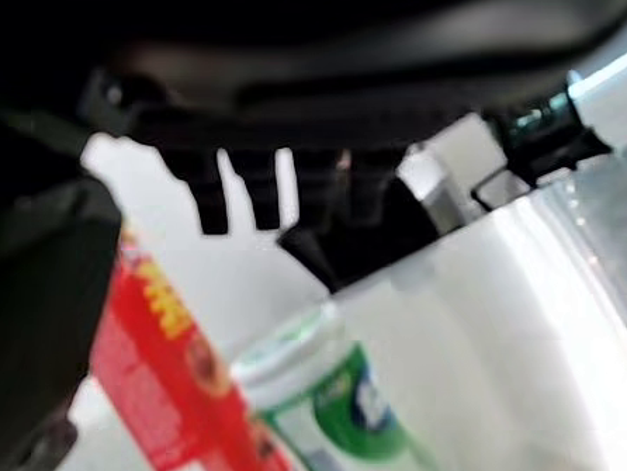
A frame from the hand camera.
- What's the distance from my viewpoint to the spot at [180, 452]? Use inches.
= 8.0
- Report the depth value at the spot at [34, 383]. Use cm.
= 6.2
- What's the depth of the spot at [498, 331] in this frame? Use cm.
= 22.4
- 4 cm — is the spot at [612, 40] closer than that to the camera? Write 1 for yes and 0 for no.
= 0
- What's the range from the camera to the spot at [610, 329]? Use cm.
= 16.8
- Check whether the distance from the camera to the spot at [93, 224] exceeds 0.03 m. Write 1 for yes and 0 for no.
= 1
